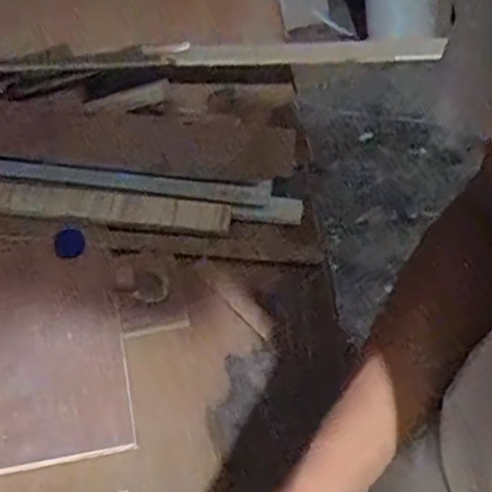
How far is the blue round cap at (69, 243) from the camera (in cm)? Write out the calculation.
Edge pixels: (53, 243), (85, 243)
True size ~ 3.3 cm
Size in the image = 85 - 53 = 32 px
Focal length ~ 680 px
Depth = focal length * true size / size in the image = 680 * 3.3 / 32 = 70.1 cm
